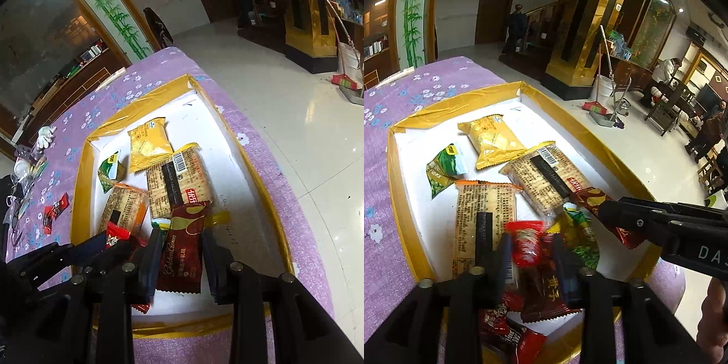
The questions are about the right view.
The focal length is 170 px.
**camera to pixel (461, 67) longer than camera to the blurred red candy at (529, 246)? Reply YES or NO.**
YES

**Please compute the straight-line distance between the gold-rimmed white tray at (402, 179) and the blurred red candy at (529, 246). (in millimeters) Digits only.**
173

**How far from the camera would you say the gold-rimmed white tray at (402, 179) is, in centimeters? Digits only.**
15.2

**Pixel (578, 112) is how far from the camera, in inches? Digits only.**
72.9

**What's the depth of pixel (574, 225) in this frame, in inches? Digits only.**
5.9

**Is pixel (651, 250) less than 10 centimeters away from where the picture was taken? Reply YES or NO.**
NO

